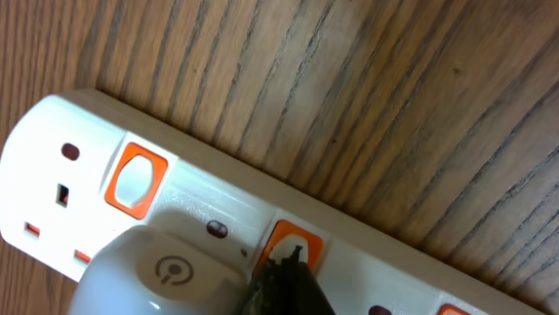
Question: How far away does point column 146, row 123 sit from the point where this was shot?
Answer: ~0.117 meters

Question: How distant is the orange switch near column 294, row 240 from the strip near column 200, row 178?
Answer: ~0.035 meters

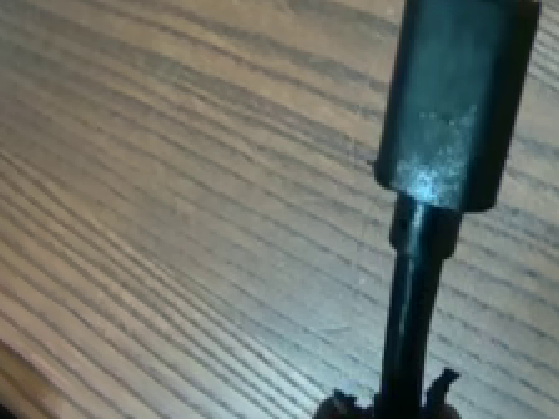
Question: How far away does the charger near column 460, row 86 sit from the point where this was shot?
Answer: ~0.081 meters

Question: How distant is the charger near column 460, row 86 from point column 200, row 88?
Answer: ~0.199 meters

